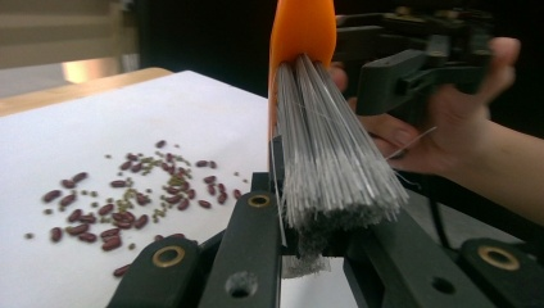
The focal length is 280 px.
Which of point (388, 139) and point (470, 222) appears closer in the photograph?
point (388, 139)

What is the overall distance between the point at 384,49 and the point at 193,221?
23.2 cm

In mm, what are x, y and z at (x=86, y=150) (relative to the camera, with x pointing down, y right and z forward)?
(-4, -234, 349)

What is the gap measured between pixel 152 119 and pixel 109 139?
81 millimetres

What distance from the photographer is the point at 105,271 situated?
0.22 meters

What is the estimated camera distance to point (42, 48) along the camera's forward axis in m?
1.35

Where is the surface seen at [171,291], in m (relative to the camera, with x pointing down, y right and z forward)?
(0.026, -0.019, 0.052)

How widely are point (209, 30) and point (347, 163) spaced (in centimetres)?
118.6

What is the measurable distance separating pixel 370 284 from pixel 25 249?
0.924ft

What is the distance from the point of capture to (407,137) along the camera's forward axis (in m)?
0.20

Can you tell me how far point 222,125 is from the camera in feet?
1.56

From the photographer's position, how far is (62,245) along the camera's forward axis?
0.774 ft

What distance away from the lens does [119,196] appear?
11.57 inches

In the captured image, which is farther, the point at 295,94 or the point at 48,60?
the point at 48,60

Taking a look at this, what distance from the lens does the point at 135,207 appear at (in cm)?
28.7

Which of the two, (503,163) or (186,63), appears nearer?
(503,163)

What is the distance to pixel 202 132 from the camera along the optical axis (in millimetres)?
441

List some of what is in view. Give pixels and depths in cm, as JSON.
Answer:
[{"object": "bristles", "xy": [334, 159], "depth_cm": 6.9}]
